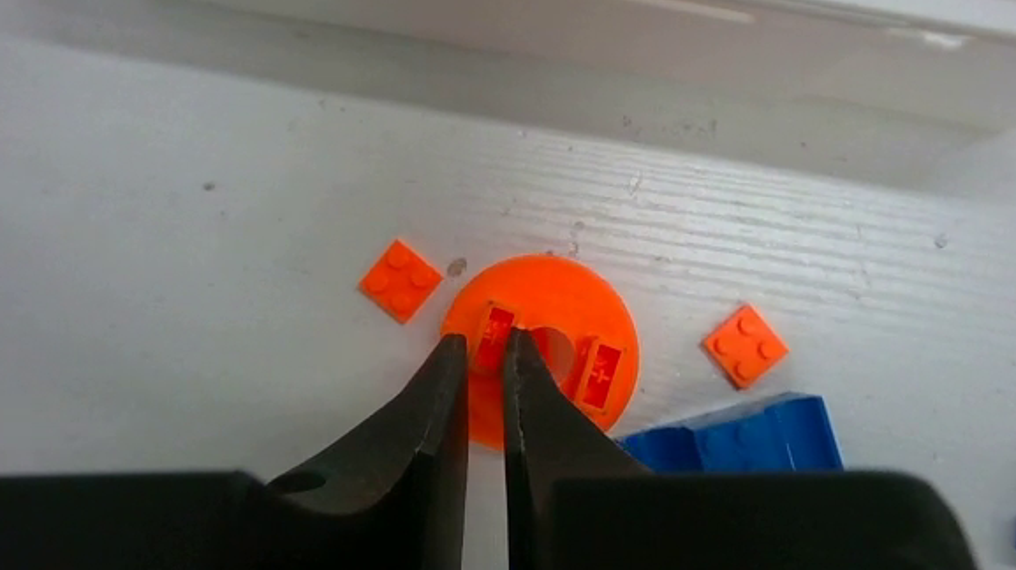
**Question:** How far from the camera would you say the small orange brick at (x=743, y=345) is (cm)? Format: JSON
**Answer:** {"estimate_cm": 17.9}

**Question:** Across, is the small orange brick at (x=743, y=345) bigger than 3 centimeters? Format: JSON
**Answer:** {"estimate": false}

